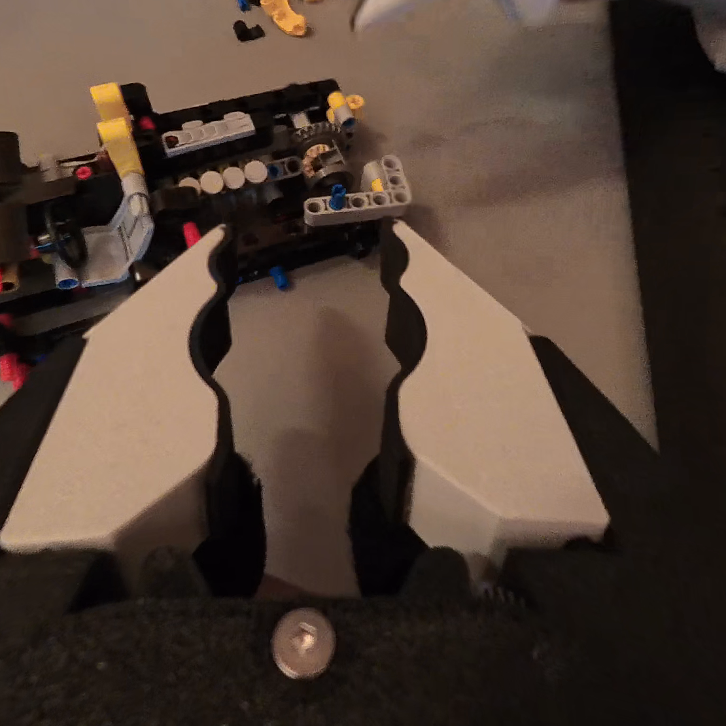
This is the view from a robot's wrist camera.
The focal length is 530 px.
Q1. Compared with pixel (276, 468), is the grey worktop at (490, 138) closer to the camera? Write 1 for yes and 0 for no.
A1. 0

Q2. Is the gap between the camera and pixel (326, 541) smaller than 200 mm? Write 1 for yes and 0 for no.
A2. 1

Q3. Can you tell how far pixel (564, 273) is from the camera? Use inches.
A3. 9 in.

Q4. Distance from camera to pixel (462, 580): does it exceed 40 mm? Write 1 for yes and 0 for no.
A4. 1

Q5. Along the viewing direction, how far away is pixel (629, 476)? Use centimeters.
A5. 8 cm.

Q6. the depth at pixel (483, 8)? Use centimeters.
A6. 28 cm.

